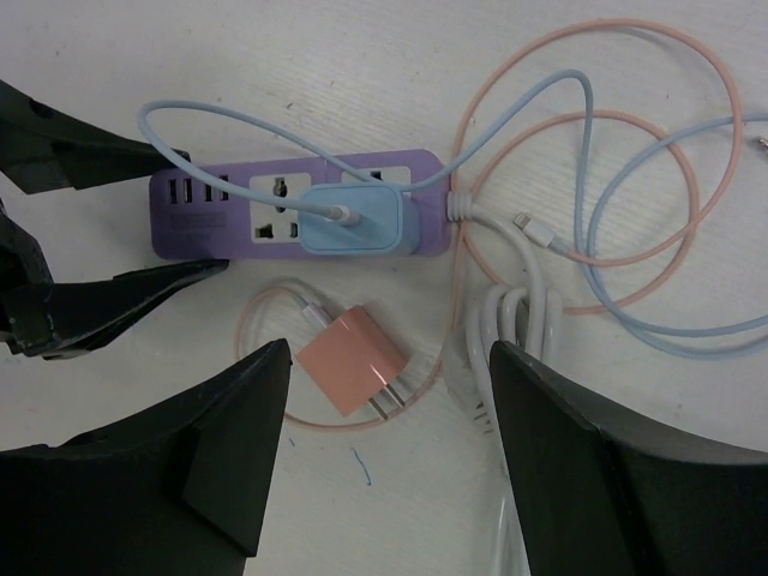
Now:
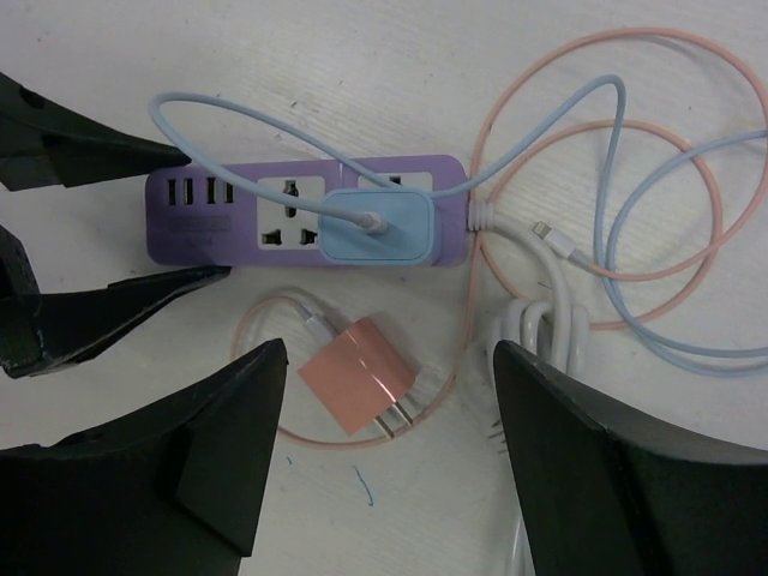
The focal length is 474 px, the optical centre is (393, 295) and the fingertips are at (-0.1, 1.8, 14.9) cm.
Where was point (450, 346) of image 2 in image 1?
[439, 332]
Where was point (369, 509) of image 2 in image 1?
[367, 488]
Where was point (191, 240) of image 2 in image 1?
[191, 236]
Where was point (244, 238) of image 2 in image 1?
[239, 232]
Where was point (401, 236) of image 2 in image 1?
[373, 227]
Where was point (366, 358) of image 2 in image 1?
[359, 344]
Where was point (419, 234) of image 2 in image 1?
[390, 225]
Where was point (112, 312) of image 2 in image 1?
[117, 301]
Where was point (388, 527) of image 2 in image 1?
[385, 505]
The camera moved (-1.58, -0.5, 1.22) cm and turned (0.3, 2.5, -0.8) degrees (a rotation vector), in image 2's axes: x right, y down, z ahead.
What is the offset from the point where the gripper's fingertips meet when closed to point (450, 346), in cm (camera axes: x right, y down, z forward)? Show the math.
Match in image 1: (439, 332)
Lens distortion: small
With the camera's turn undone = (439, 332) rotated by (-0.3, -2.5, 0.8) degrees = (418, 335)
Shift in x = 418 - 450 = -32 px
Pixels from centre = 418 - 393 = 25 px
Depth = (focal length × move right - pixels from centre × move ahead) / shift = (474 × (-1.58) - 25 × 1.22) / (-32) = (-748.92 - 30.5) / (-32) = -779.42 / (-32) = 24.4 cm
Right of the camera = (x - centre x) × depth / focal length = (450 - 393) × 24.4 / 474 = 2.9 cm
Down from the camera = (y - centre y) × depth / focal length = (346 - 295) × 24.4 / 474 = 2.6 cm
Offset = (right, down, depth) - fingertips = (2.9, 2.6, 24.4) - (-0.1, 1.8, 14.9) = (3.0, 0.8, 9.5) cm
Is that point where the fingertips would close? no
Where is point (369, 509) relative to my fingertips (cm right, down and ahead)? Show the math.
Match in image 1: (367, 488)
Lens distortion: small
With the camera's turn undone = (367, 488) rotated by (-0.3, -2.5, 0.8) degrees = (343, 491)
Shift in x = 343 - 369 = -26 px
Pixels from centre = 343 - 393 = -50 px
Depth = (focal length × move right - pixels from centre × move ahead) / shift = (474 × (-1.58) - (-50) × 1.22) / (-26) = (-748.92 - (-61)) / (-26) = -687.92 / (-26) = 26.5 cm
Right of the camera = (x - centre x) × depth / focal length = (369 - 393) × 26.5 / 474 = -1.3 cm
Down from the camera = (y - centre y) × depth / focal length = (509 - 295) × 26.5 / 474 = 12.0 cm
Offset = (right, down, depth) - fingertips = (-1.3, 12.0, 26.5) - (-0.1, 1.8, 14.9) = (-1.2, 10.2, 11.6) cm
Is that point where the fingertips would close? no
